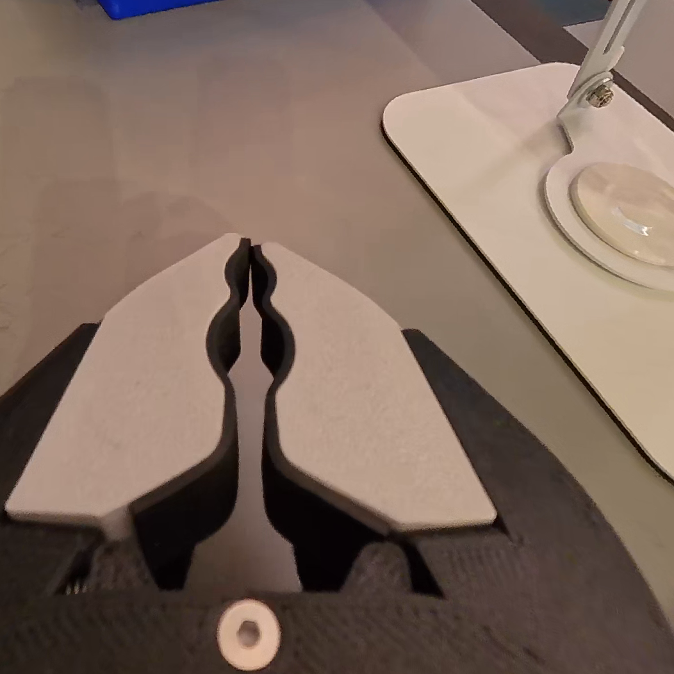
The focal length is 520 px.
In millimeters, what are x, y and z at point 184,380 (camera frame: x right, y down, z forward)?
(-25, 7, 83)

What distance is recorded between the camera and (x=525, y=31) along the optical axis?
35.2cm

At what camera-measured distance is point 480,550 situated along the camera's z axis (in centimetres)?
6.9

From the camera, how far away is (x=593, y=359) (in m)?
0.227

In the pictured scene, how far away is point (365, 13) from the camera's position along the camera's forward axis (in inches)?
12.54

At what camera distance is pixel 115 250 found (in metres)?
0.193

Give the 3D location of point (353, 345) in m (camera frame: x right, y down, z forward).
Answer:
(0.002, 0.001, 0.095)

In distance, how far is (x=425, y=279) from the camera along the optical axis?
8.99 inches

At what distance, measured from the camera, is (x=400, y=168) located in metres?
0.257

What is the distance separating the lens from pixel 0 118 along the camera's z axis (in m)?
0.205

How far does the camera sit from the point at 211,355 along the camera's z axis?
8.9cm
